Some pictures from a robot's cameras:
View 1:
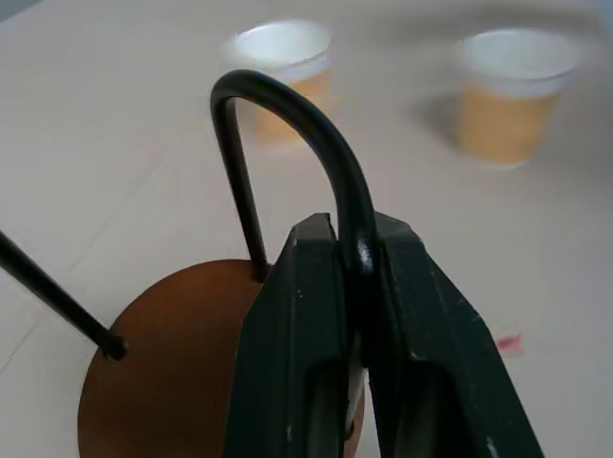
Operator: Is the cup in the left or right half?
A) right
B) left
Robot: A) right
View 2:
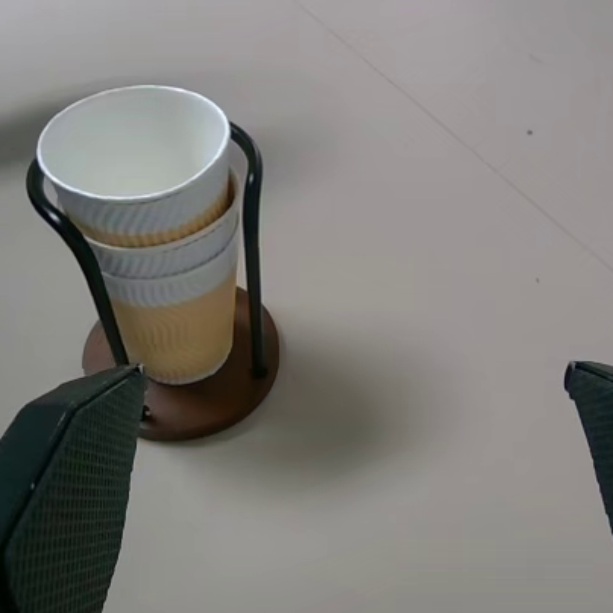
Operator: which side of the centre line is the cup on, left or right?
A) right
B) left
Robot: B) left
